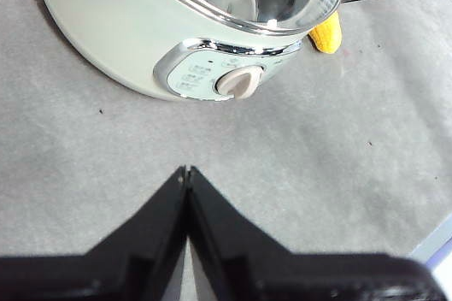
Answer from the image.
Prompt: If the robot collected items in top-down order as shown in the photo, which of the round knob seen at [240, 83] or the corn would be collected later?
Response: the round knob

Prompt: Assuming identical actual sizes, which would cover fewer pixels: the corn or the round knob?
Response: the corn

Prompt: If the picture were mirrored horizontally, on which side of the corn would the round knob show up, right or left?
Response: right

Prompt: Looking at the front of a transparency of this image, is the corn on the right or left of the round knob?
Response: right

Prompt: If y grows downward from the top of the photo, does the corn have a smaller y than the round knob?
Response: yes

